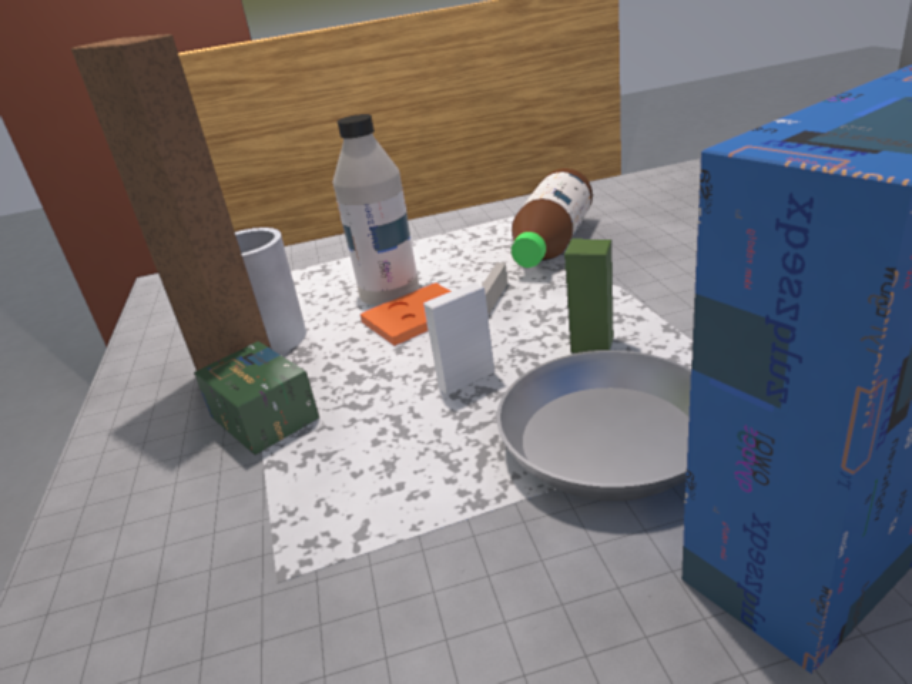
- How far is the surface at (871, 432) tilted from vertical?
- Around 0 degrees.
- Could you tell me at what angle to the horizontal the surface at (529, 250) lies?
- Around 90 degrees.
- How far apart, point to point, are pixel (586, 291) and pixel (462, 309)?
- Around 0.092 m.
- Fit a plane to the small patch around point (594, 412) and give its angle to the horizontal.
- Around 0 degrees.
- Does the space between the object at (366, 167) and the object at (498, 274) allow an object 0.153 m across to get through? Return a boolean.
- False
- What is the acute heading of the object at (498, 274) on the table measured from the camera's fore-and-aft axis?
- Around 24 degrees.
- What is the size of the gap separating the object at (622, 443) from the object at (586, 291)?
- Around 0.031 m.
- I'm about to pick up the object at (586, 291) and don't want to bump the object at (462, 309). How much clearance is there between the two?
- Around 0.060 m.
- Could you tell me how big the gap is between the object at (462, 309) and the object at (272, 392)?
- Around 0.088 m.
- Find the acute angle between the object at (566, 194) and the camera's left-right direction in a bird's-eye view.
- Around 68 degrees.
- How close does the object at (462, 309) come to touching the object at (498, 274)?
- Around 0.080 m.
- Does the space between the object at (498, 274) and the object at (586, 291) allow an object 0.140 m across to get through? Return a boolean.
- False
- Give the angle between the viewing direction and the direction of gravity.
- Around 60 degrees.
